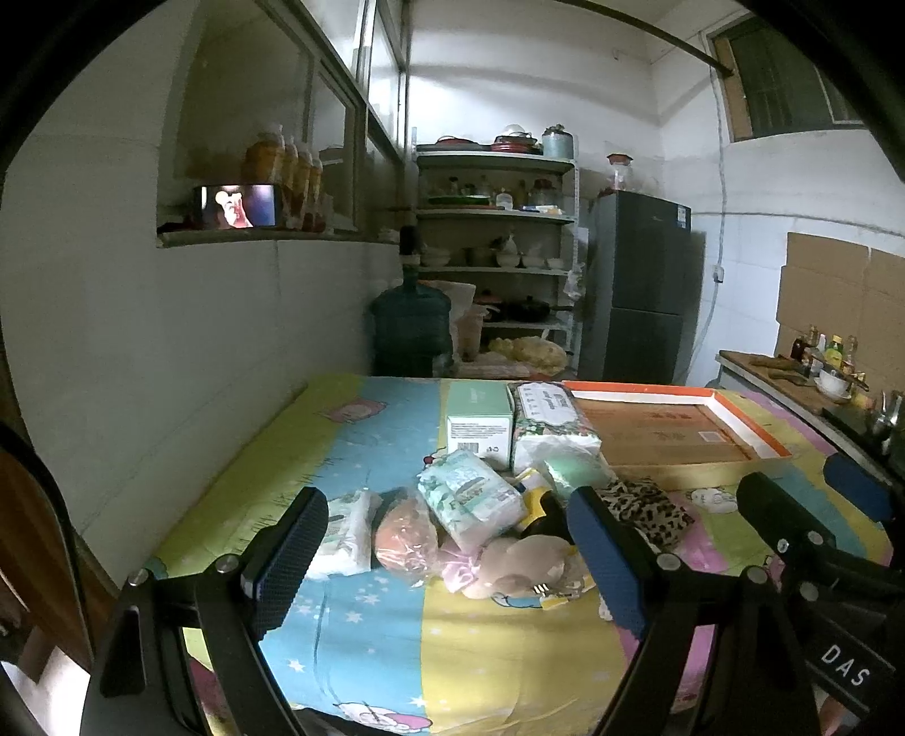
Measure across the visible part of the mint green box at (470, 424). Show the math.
Actual span ≈ 6.5 cm
Endpoints: (446, 424), (512, 426)
Apparent span = √((512 - 446)² + (426 - 424)²) = 66 px
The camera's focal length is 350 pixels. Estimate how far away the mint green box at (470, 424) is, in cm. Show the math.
Distance from the camera = focal length × actual span / apparent span = 350 × 6.5 / 66 = 34.5 cm
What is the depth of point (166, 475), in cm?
24.7
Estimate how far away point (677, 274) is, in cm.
176.7
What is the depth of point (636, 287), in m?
1.818
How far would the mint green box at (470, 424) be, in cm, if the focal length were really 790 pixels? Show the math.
Distance from the camera = focal length × actual span / apparent span = 790 × 6.5 / 66 = 77.8 cm
